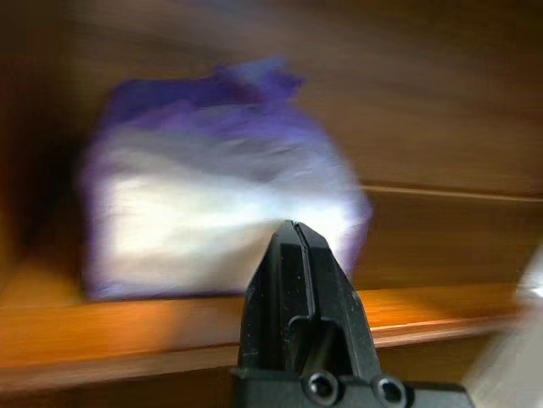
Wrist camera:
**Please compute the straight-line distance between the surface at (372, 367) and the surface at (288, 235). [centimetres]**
4.2 cm

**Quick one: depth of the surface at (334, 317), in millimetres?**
70 mm

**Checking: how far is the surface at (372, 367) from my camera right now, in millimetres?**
67 mm

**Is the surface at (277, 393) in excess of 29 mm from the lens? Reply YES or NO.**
YES

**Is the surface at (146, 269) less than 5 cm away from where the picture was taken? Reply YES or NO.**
NO

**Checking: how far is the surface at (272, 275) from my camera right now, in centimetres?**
8.0 cm

